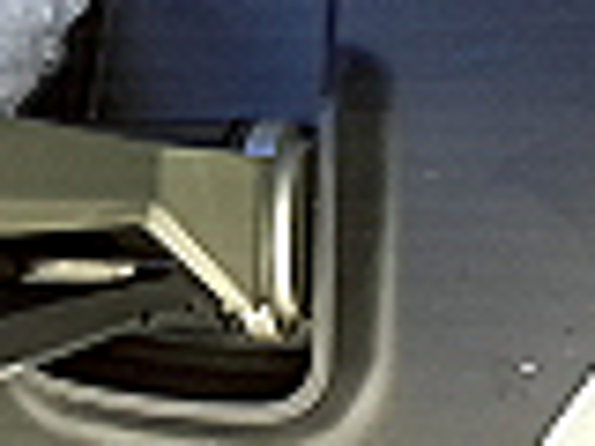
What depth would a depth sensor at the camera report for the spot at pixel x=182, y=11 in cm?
Depth: 43.5 cm.

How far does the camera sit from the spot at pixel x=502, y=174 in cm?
36.2 cm from the camera.

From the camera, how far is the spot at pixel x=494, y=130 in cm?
Depth: 36.6 cm.

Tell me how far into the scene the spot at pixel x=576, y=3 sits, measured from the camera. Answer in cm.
It's 36.9 cm away.

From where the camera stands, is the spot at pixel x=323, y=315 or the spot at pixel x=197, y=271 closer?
It's the spot at pixel x=197, y=271.

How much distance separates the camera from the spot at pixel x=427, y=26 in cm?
I'd say 38.1 cm.

